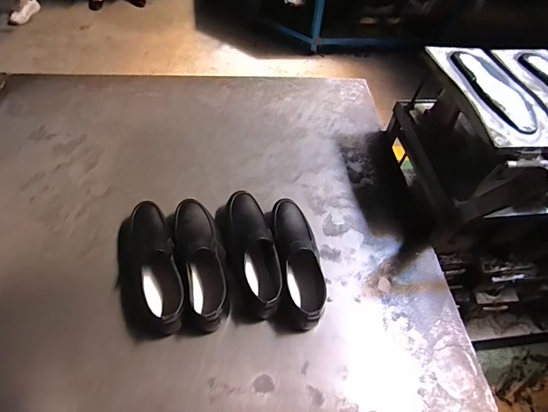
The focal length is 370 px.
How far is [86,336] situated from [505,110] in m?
0.940

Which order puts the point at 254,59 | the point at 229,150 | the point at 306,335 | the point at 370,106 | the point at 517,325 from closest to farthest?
the point at 306,335, the point at 229,150, the point at 370,106, the point at 517,325, the point at 254,59

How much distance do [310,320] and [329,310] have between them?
0.075 meters

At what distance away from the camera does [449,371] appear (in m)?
0.711

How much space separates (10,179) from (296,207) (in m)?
0.676

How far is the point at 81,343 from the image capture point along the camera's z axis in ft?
2.226

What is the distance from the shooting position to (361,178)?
0.979 metres

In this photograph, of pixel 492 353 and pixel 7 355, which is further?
pixel 492 353

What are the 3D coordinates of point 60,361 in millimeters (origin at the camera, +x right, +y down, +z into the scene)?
(-386, 281, 660)

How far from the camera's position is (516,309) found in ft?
4.641

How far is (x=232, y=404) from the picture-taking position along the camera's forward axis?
637 millimetres

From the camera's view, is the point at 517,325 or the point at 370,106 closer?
the point at 370,106

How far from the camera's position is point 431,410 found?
662 mm

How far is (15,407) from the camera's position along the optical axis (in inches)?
24.14

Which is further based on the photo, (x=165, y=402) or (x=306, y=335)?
(x=306, y=335)

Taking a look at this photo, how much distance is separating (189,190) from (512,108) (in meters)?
0.734

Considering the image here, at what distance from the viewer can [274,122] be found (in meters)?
1.079

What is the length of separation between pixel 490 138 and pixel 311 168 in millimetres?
419

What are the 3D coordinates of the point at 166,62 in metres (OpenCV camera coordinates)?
(-0.700, -0.932, 2.375)

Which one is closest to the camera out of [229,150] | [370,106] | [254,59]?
[229,150]

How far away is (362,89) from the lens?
120.8 cm

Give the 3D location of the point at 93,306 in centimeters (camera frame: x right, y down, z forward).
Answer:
(-35.3, 19.6, 71.4)

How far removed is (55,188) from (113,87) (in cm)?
40.6
